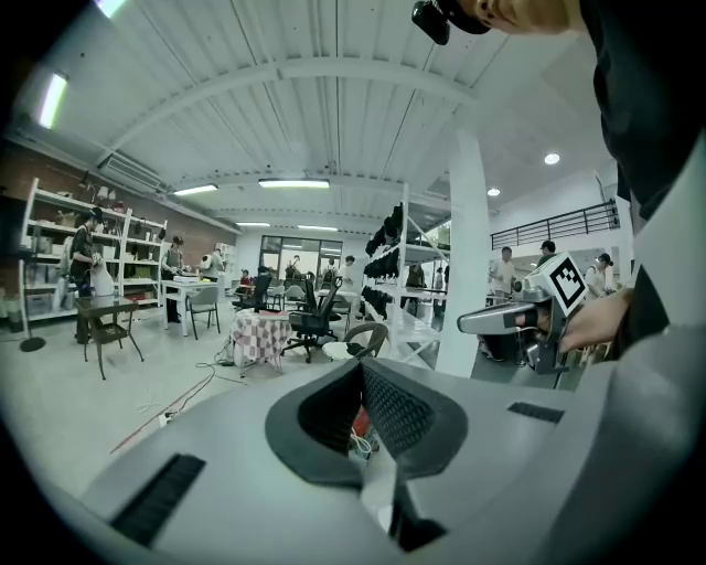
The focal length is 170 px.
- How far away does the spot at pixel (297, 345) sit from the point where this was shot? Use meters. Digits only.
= 2.060
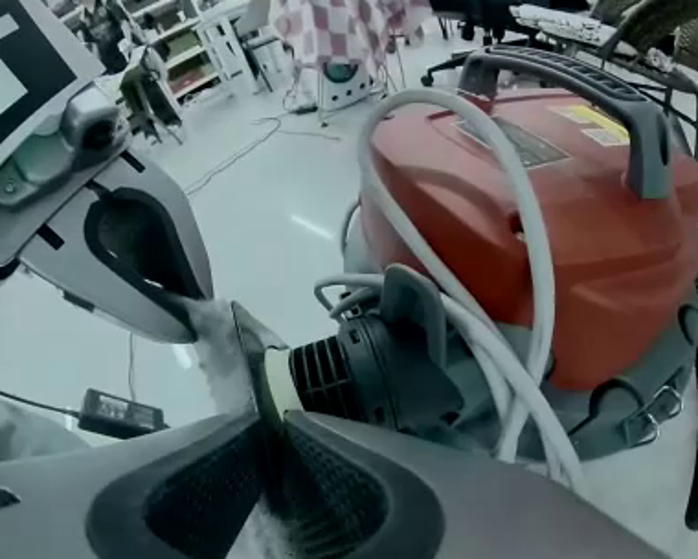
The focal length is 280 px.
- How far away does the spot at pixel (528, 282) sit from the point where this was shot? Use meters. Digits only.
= 0.097
